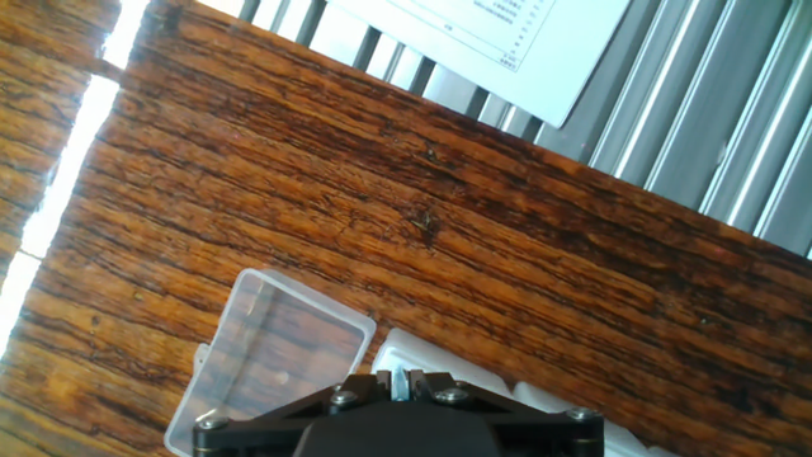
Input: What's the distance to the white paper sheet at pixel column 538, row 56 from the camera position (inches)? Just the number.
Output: 14.6
